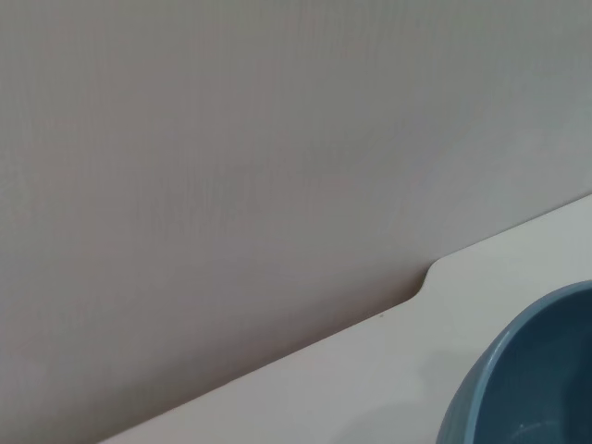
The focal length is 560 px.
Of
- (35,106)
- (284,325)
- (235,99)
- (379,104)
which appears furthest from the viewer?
(284,325)

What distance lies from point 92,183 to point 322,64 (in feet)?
0.408

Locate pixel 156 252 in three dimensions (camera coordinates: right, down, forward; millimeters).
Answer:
(-68, 15, 288)

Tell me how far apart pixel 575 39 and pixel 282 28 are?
24.6 centimetres

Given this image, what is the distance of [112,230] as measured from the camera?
0.873 ft

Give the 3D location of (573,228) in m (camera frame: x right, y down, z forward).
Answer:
(0.253, 0.004, 0.508)

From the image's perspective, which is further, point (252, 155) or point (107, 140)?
point (252, 155)

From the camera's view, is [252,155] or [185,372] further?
[185,372]

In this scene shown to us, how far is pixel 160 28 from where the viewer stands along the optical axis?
22.7 centimetres

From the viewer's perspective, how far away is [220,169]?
0.282 m

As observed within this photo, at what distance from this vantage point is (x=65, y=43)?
210mm

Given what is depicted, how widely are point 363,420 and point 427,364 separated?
2.52 inches

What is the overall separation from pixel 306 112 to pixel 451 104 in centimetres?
11.4

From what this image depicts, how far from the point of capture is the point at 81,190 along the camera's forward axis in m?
0.246

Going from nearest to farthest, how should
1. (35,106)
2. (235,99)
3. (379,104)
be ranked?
1. (35,106)
2. (235,99)
3. (379,104)

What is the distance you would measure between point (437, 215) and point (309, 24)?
20.4cm

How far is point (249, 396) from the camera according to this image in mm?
340

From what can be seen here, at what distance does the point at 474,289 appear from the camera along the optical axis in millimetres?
434

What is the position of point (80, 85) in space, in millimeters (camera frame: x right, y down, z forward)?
(-81, -54, 222)

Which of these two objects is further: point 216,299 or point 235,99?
point 216,299

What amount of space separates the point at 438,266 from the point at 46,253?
0.990 ft

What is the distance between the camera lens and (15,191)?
0.757 feet

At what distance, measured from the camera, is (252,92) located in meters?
0.268
